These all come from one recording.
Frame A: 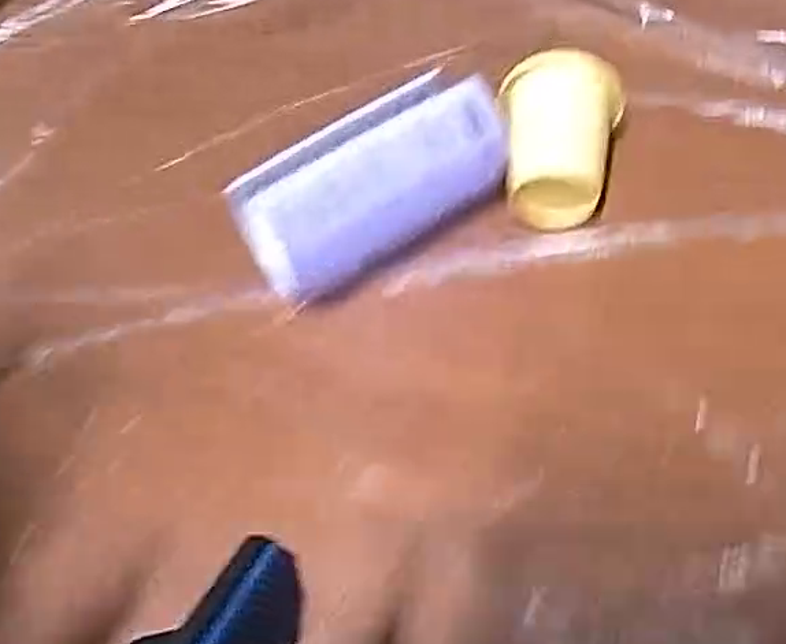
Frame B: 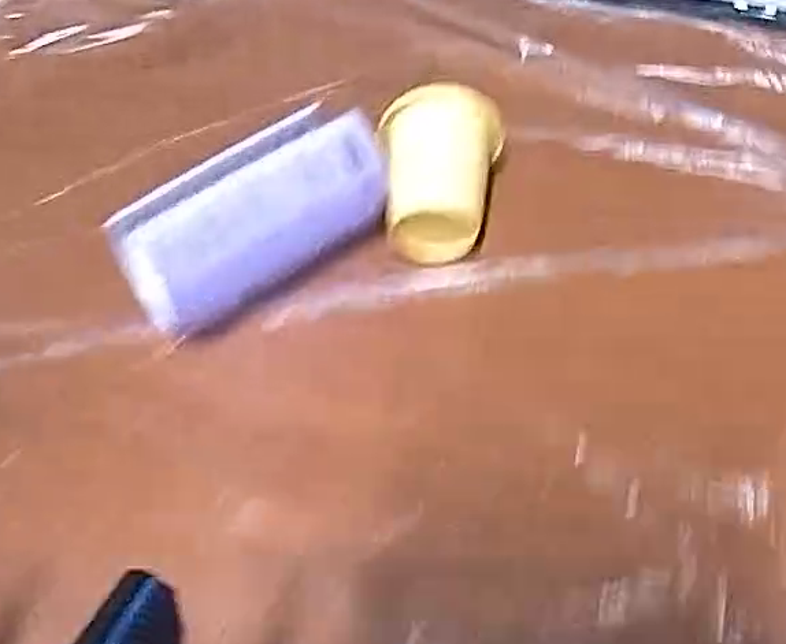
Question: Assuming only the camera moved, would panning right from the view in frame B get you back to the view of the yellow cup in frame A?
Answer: No

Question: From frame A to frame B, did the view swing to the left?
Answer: No

